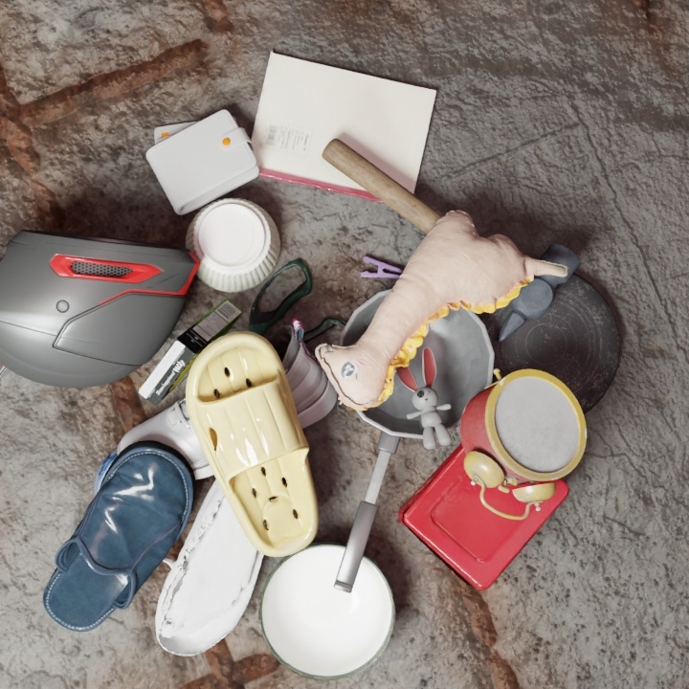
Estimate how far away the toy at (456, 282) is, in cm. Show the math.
Edge pixels: (343, 403), (548, 261)
Real size parallel to the image plane ≈ 27.3 cm
Size in pixels = sqrt((548 - 343)^2 + (403 - 261)^2) = 249 px
Focal length ≈ 880 px
Depth = focal length * real size / size in pixels = 880 * 27.3 / 249 = 96.5 cm
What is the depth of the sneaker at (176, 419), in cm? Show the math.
Edge pixels: (98, 479), (303, 343)
Real size parallel to the image plane ≈ 27.6 cm
Size in pixels = sqrt((303 - 98)^2 + (479 - 343)^2) = 246 px
Depth = focal length * real size / size in pixels = 880 * 27.6 / 246 = 98.7 cm
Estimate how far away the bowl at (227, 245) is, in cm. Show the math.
Edge pixels: (233, 198), (233, 293)
Real size parallel to the image plane ≈ 11.2 cm
Size in pixels = 293 - 198 = 95 px
Depth = focal length * real size / size in pixels = 880 * 11.2 / 95 = 103.7 cm
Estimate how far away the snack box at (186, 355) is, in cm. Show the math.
Edge pixels: (231, 302), (143, 398)
Real size parallel to the image plane ≈ 14.4 cm
Size in pixels = sqrt((231 - 143)^2 + (398 - 302)^2) = 130 px
Depth = focal length * real size / size in pixels = 880 * 14.4 / 130 = 97.5 cm
